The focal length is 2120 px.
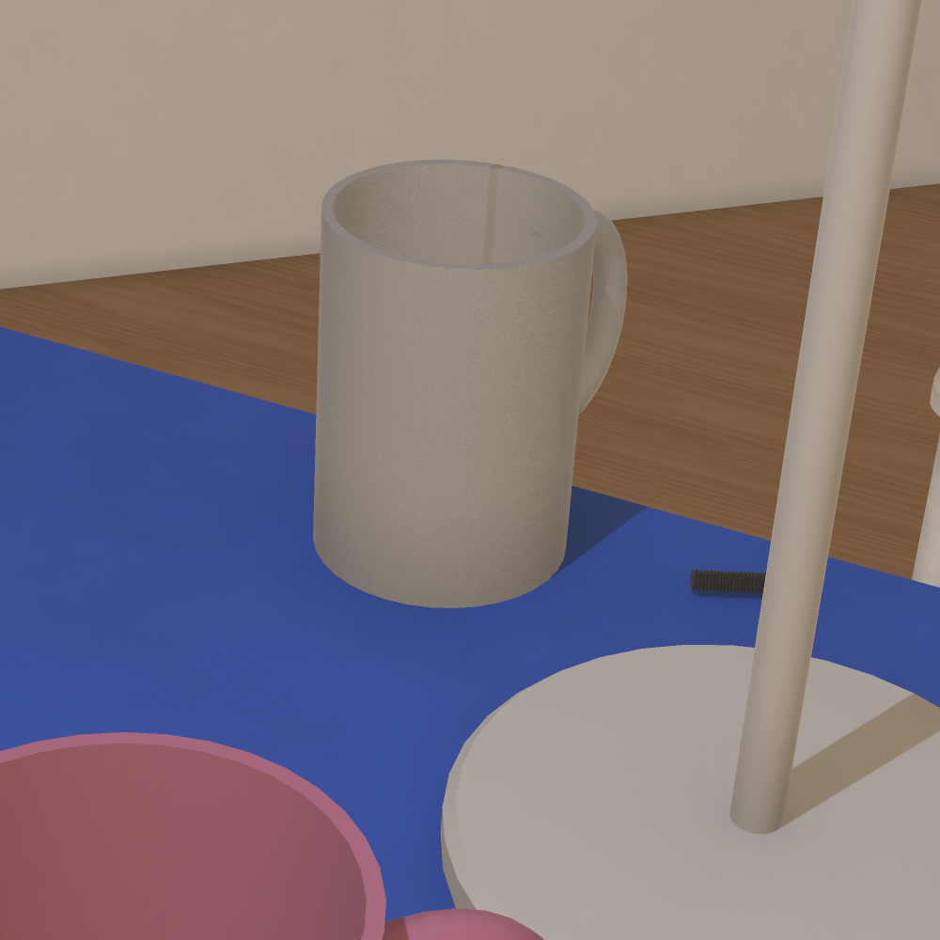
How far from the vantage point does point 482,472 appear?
0.555 m

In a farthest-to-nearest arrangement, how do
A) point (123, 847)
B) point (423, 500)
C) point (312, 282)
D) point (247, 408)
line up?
point (312, 282) > point (247, 408) > point (423, 500) > point (123, 847)

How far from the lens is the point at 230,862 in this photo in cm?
36.1

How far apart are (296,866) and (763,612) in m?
0.141

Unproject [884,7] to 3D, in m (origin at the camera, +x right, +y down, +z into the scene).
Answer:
(0.075, -0.083, 0.383)

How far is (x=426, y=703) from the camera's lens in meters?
0.537

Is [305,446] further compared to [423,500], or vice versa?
[305,446]

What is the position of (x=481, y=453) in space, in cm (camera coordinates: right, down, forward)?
(0.3, -0.4, 55.2)

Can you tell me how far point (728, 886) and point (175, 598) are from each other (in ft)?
0.601

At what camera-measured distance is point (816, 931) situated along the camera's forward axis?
1.480ft

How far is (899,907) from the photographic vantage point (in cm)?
45.9

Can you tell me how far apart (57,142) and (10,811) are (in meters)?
2.503

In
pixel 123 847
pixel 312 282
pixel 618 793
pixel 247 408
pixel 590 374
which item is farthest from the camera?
pixel 312 282

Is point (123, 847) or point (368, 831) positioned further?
point (368, 831)

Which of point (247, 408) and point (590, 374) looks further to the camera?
point (247, 408)

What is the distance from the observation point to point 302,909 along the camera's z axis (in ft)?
1.164

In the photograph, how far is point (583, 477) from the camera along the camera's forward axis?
248.9 centimetres

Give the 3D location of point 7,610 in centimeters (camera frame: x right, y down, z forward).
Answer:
(-12.2, 3.7, 56.2)

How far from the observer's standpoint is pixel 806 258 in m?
3.078

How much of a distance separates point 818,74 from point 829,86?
30 millimetres

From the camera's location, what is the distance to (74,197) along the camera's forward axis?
110.65 inches

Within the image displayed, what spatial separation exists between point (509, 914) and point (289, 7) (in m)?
2.461

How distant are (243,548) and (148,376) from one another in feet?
0.353
